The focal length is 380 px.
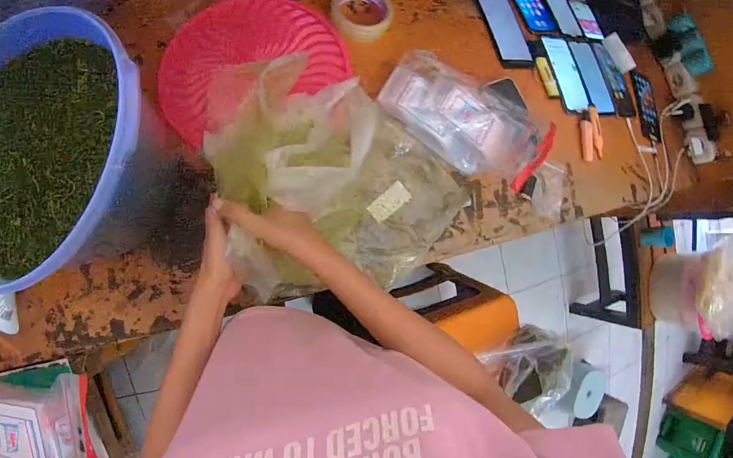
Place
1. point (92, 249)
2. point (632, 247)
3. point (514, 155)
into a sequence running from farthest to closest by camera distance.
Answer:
1. point (632, 247)
2. point (514, 155)
3. point (92, 249)

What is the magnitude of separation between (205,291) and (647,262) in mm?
1423

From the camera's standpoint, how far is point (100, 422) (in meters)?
0.447

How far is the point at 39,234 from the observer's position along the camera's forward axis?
0.245 meters

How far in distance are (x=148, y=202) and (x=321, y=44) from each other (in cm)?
34.9

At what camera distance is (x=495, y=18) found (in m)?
0.605

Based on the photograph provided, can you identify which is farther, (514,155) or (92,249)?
(514,155)

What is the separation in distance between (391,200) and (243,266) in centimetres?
24.1

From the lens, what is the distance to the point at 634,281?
1145 millimetres

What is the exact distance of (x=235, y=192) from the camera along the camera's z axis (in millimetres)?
387

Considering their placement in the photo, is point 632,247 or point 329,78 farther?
point 632,247

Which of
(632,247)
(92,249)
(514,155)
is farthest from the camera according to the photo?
(632,247)

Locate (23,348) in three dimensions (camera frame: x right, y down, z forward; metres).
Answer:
(-0.536, 0.176, 0.402)

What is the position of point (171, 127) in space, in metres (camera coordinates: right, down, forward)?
(-0.269, -0.154, 0.484)

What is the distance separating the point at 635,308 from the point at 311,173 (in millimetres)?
1377

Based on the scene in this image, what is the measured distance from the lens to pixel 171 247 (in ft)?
1.581

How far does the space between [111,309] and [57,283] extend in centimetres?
10.4

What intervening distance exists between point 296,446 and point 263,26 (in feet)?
1.853

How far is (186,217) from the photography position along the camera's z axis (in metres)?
0.489

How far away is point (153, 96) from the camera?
48.1 centimetres

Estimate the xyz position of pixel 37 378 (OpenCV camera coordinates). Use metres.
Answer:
(-0.487, 0.215, 0.382)

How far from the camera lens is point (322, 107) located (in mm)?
504
